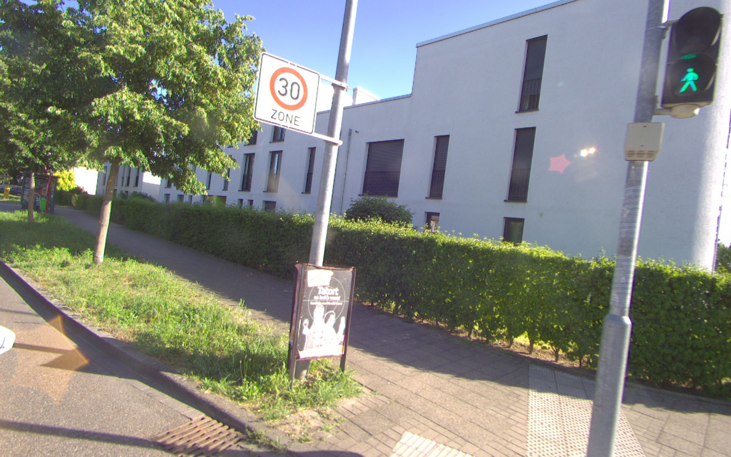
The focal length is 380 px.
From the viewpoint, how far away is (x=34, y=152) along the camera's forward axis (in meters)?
13.6

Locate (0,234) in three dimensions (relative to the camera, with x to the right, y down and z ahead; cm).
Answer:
(-1062, -12, 1088)

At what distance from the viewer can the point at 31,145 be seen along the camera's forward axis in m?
13.7

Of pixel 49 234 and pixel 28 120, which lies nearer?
pixel 49 234

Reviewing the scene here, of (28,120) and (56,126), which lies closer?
(56,126)

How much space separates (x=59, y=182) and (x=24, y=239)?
19.8 metres

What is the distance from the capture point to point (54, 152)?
46.7 feet

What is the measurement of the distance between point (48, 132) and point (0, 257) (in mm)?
7279

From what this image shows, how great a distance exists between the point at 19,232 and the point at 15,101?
216 inches

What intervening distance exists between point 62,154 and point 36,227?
9.40 feet

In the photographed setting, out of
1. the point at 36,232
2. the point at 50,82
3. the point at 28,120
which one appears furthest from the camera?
the point at 28,120

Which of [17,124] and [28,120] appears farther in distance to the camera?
[28,120]

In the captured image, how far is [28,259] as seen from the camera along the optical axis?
6693 millimetres

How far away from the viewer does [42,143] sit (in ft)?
45.4

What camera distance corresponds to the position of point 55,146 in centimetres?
1422

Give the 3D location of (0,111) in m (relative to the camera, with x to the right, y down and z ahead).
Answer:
(-13.16, -4.38, 13.49)

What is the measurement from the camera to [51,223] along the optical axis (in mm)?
15531

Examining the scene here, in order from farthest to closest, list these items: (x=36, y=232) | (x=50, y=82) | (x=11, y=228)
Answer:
1. (x=11, y=228)
2. (x=36, y=232)
3. (x=50, y=82)

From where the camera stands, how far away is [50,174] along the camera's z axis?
22.3 m

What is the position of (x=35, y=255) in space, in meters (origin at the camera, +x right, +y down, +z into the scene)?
(-7.12, 0.34, 8.08)

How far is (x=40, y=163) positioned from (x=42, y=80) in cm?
864

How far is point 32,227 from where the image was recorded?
1370cm

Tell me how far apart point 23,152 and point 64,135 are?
1.44 m
